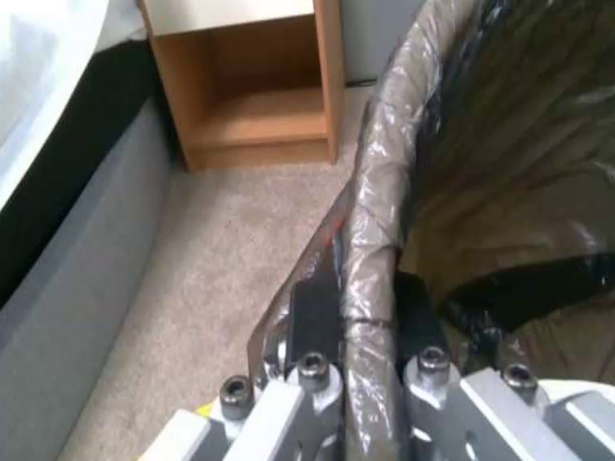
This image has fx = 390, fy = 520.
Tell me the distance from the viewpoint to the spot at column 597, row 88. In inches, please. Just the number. 6.9
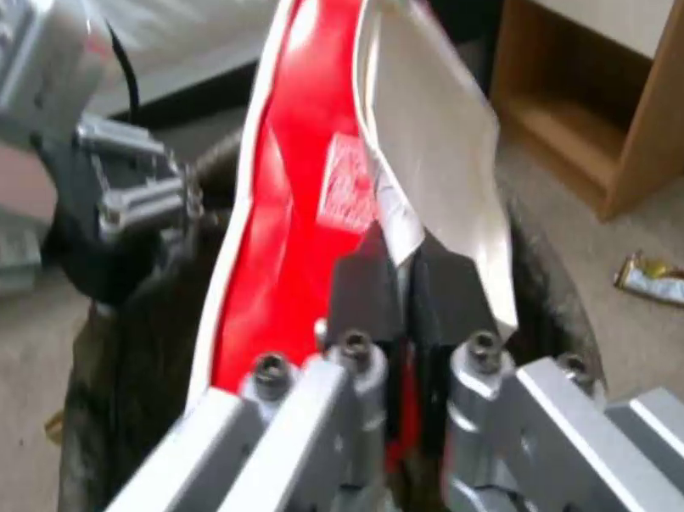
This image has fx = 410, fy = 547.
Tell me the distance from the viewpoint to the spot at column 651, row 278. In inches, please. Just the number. 29.9
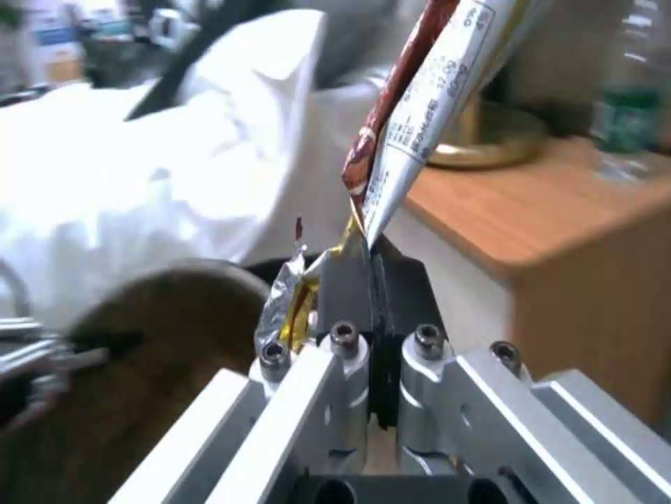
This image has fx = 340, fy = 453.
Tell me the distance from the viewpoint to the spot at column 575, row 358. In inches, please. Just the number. 15.2
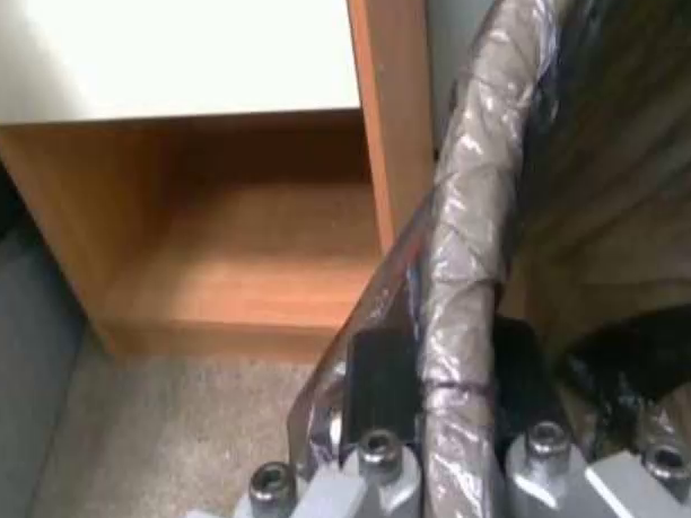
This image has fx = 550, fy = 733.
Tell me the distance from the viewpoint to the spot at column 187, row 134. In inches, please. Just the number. 32.5
